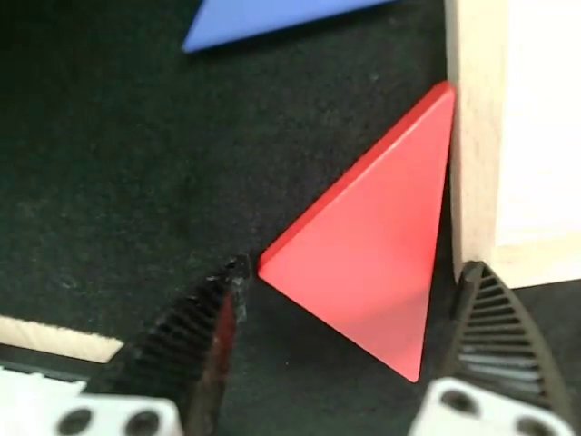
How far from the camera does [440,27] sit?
0.088 meters

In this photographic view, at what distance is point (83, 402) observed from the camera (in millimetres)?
75

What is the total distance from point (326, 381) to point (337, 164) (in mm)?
79

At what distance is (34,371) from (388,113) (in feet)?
0.460

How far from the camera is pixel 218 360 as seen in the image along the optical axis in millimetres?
97

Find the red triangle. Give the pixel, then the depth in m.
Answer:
(371,246), 0.112 m

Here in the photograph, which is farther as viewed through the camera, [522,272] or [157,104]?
[522,272]

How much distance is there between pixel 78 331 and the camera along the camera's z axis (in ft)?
0.442

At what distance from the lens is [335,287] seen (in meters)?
0.119

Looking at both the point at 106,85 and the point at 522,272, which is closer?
the point at 106,85

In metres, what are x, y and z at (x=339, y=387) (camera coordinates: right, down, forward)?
(0.018, 0.060, 0.142)

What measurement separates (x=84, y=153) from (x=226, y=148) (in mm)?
36

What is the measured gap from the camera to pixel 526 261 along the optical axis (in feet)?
0.384

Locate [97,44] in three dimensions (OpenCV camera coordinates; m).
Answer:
(-0.042, -0.037, 0.092)

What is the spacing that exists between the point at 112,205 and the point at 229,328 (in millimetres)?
45

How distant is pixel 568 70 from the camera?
92 mm

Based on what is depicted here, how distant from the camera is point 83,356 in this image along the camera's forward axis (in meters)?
0.141
